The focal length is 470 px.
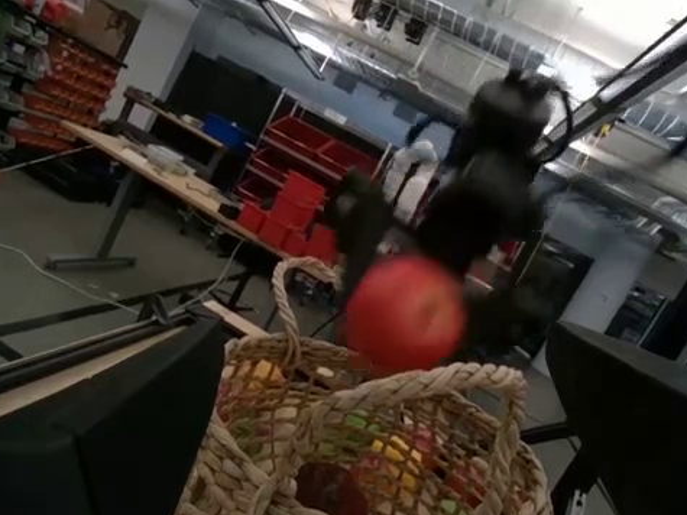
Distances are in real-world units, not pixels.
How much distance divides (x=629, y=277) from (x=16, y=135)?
5.551 meters

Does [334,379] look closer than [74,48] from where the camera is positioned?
Yes

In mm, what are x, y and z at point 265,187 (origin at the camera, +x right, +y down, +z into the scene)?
(-595, -535, 3594)

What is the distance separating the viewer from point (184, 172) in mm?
2818

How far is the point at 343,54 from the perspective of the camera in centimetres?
471.9

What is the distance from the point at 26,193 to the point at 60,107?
79.5cm

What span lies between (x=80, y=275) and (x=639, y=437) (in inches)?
122.23

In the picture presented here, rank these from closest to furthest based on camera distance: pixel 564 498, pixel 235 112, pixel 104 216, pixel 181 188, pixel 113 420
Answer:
pixel 113 420, pixel 564 498, pixel 181 188, pixel 104 216, pixel 235 112

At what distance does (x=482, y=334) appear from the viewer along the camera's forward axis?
0.313m

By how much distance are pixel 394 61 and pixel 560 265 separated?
8.397 feet

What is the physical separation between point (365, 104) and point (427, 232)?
4.838m

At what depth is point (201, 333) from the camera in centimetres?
9.7

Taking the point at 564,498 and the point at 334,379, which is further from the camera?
the point at 564,498

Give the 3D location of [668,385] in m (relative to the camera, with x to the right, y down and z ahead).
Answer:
(0.051, 0.020, 0.071)

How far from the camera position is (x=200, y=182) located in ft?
9.220

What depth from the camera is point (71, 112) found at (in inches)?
151.76

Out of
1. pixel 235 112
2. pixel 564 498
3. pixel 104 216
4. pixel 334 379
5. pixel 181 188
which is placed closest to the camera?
pixel 334 379

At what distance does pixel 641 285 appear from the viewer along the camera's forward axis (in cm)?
454.3

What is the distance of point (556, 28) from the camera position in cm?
341.3

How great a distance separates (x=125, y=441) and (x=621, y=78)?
296.5cm

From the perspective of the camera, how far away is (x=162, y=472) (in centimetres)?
7.9

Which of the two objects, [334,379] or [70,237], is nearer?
[334,379]

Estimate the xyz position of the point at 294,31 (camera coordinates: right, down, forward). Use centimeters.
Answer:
(-49.9, -230.2, 478.2)
